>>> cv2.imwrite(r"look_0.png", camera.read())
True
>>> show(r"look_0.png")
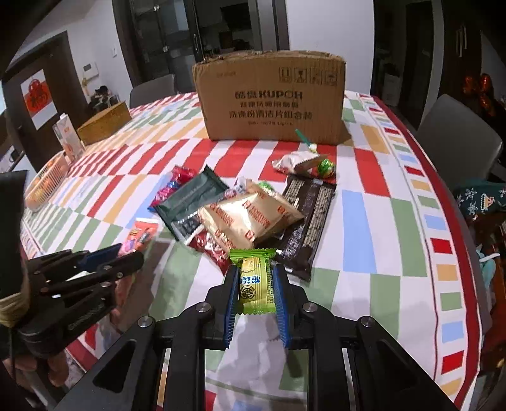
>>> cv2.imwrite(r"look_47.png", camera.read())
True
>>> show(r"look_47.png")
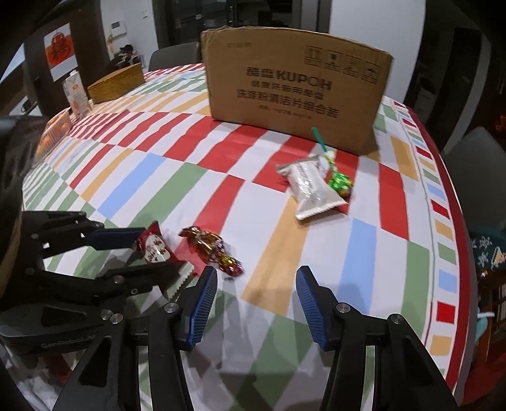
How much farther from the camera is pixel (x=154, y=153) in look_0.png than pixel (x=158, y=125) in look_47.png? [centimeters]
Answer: 6.7 cm
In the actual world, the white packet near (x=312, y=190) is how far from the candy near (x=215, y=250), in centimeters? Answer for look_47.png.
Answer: 9.8 cm
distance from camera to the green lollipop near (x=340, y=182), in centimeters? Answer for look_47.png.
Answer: 17.8 cm
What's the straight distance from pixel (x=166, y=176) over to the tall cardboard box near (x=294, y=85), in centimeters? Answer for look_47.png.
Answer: 18.8 cm
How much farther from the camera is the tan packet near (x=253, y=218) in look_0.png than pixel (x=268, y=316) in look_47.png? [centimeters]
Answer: 2.4 cm
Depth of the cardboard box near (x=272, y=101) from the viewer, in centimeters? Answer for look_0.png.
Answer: 25.8 cm
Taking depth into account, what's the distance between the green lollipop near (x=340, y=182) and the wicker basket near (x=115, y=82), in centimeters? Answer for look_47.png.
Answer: 74.6 cm
